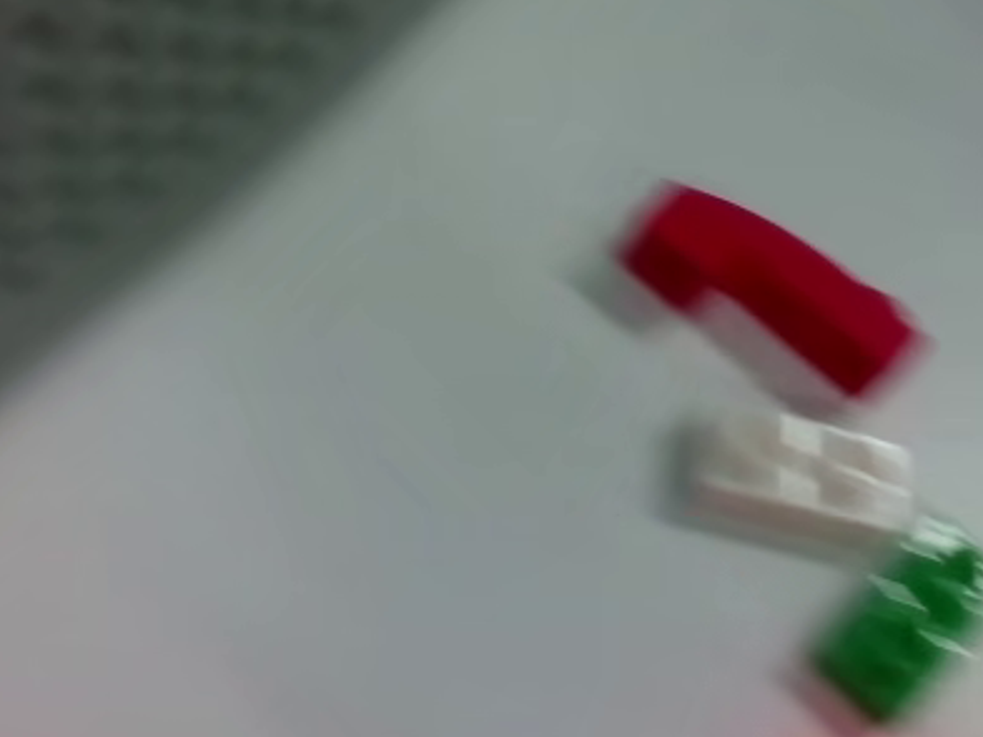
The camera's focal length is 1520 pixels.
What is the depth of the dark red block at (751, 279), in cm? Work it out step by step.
True span ≈ 4.7 cm
Edges: (642, 225), (902, 355)
Apparent span = √((902 - 642)² + (355 - 225)²) = 291 px
Distance from the camera = focal length · true span / apparent span = 1520 · 4.7 / 291 = 24.5 cm
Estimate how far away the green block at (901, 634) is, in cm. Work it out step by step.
True span ≈ 3.3 cm
Edges: (844, 701), (979, 546)
Apparent span = √((979 - 844)² + (701 - 546)²) = 206 px
Distance from the camera = focal length · true span / apparent span = 1520 · 3.3 / 206 = 24.3 cm
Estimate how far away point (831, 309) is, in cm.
24.9
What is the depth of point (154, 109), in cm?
19.3
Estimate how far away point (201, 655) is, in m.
0.219
